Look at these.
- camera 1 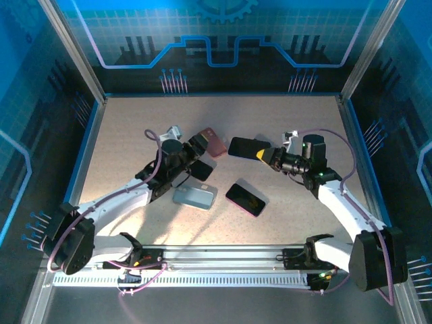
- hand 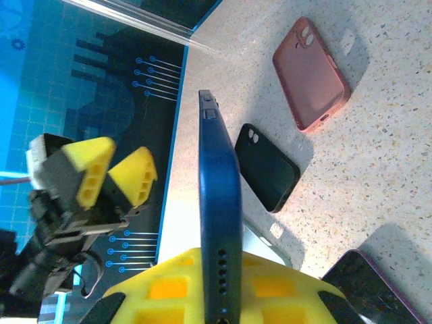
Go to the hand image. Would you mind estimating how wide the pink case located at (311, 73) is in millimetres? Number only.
76
